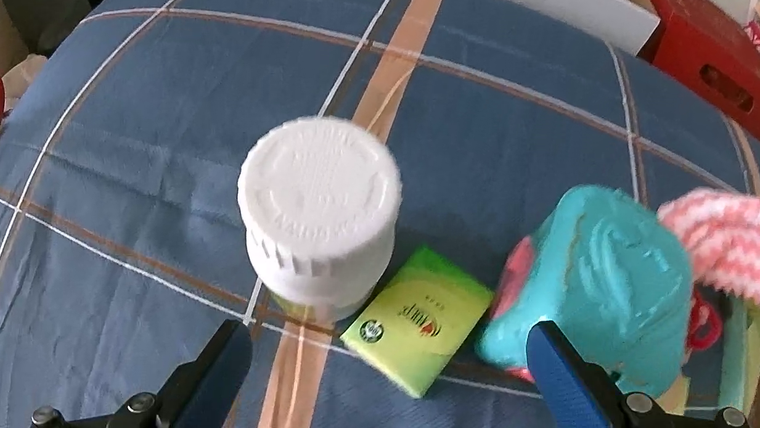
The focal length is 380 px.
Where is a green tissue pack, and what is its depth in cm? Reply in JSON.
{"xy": [410, 331], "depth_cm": 16.8}
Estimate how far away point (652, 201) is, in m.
0.244
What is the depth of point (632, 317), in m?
0.117
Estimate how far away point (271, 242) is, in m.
0.103
